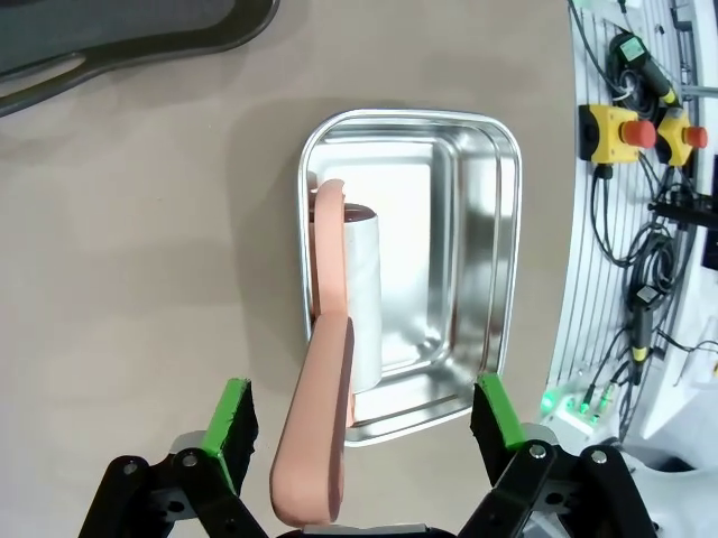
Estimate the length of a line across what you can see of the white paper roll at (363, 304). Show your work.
Physical size ≈ 10.3 cm
Opposite edges: (360, 206), (367, 390)
Size in the image = √((367 − 360)² + (390 − 206)²) = 184 px
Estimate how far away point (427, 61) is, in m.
0.233
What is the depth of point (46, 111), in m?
0.162
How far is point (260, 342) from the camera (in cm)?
24.7
